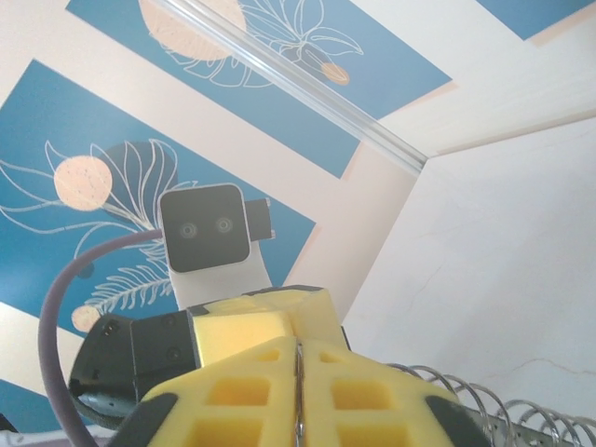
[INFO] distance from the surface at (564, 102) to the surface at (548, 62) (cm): 7.2
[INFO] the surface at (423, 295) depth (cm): 55.0
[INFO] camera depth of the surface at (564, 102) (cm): 46.1
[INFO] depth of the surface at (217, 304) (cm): 14.3
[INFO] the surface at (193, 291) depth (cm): 18.1
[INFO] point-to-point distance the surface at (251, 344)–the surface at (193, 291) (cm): 8.4
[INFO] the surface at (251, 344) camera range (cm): 10.6
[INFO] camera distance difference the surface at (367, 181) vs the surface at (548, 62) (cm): 39.1
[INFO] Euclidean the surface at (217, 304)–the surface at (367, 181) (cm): 70.5
